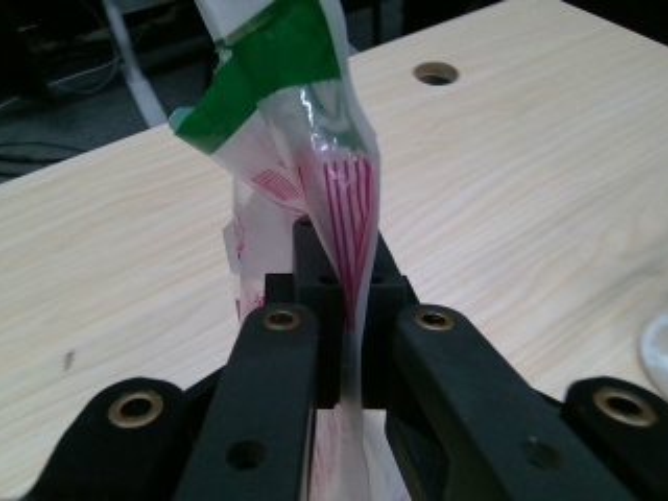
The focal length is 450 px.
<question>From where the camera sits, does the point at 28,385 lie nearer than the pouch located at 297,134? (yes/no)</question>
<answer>no</answer>
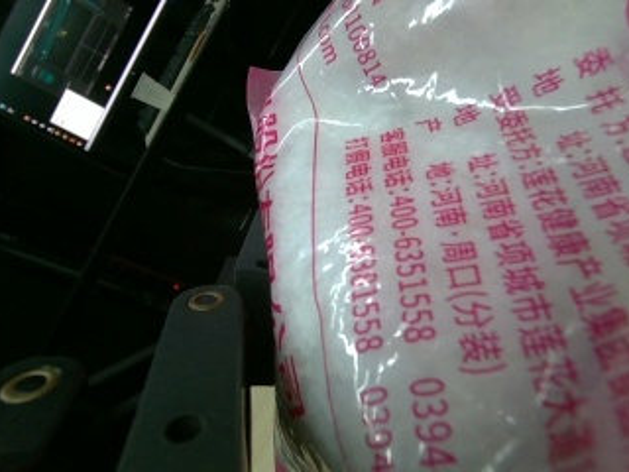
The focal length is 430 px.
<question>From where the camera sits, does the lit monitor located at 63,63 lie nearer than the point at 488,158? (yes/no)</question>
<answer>no</answer>
